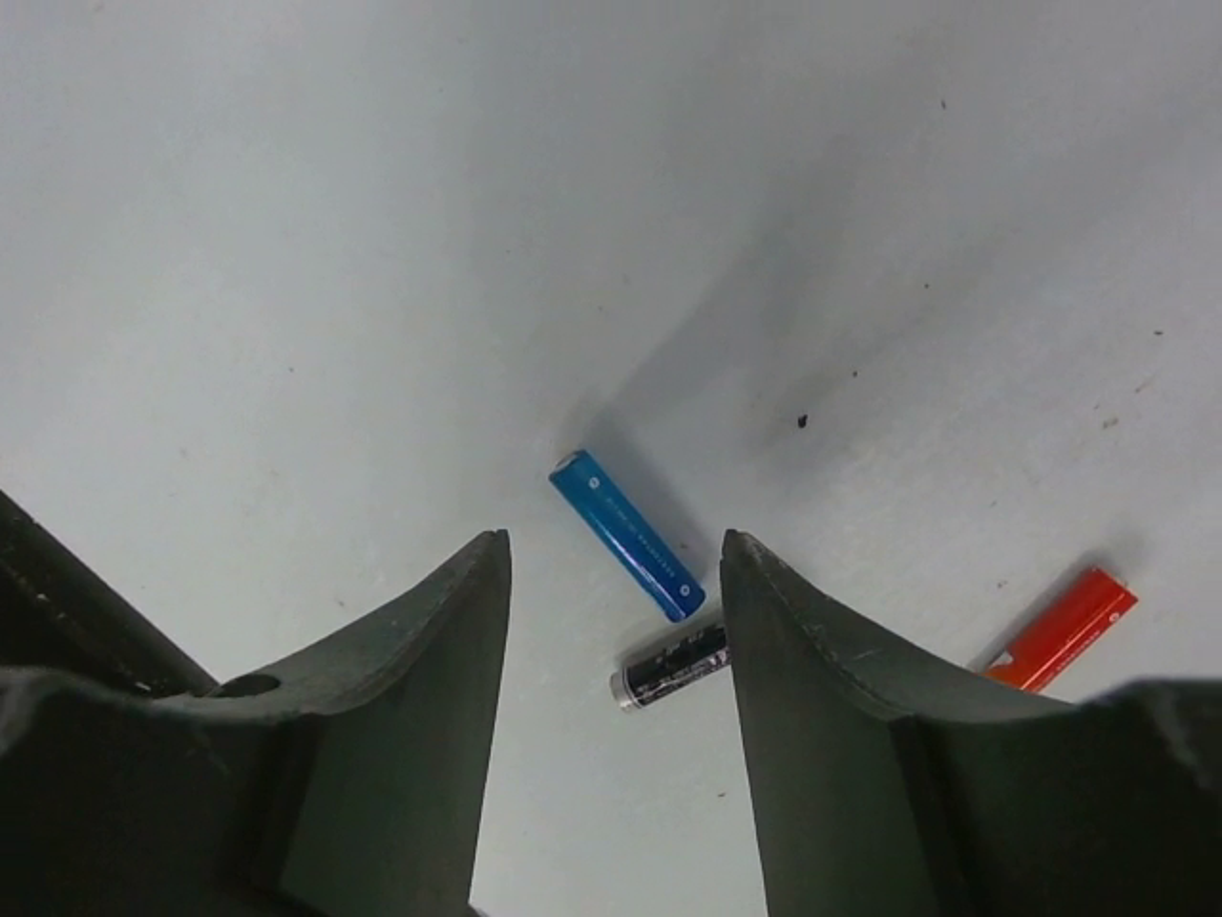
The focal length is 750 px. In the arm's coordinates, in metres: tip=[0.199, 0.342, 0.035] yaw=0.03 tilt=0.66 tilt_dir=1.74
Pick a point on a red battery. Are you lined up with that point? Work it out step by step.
Red battery: at (1096, 600)
Spot straight below the gripper: (619, 530)
Offset right in the image ≈ 0.101 m
Offset up in the image ≈ -0.013 m
Image right, in the arm's axes = (cos(yaw), sin(yaw)) = (cos(0.03), sin(0.03)) = (1.000, 0.030)
Image up, in the arm's axes = (-sin(yaw), cos(yaw)) = (-0.030, 1.000)
Move = offset right * image right + offset up * image up = 0.101 * (1.000, 0.030) + (-0.013) * (-0.030, 1.000) = (0.101, -0.010) m
Goal = tip + move = (0.199, 0.342) + (0.101, -0.010) = (0.300, 0.332) m
Distance to move = sqrt(0.101^2 + (-0.010)^2) = 0.101 m
Lined up (within 0.02 m)? 0.101 >= 0.02, so no
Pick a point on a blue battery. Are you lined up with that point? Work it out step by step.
Blue battery: at (579, 476)
Spot straight below the gripper: (619, 530)
Offset right in the image ≈ -0.008 m
Offset up in the image ≈ 0.012 m
Image right, in the arm's axes = (cos(yaw), sin(yaw)) = (cos(0.03), sin(0.03)) = (1.000, 0.030)
Image up, in the arm's axes = (-sin(yaw), cos(yaw)) = (-0.030, 1.000)
Move = offset right * image right + offset up * image up = -0.008 * (1.000, 0.030) + 0.012 * (-0.030, 1.000) = (-0.008, 0.012) m
Goal = tip + move = (0.199, 0.342) + (-0.008, 0.012) = (0.191, 0.354) m
Distance to move = sqrt((-0.008)^2 + 0.012^2) = 0.014 m
Lined up (within 0.02 m)? 0.014 < 0.02, so yes
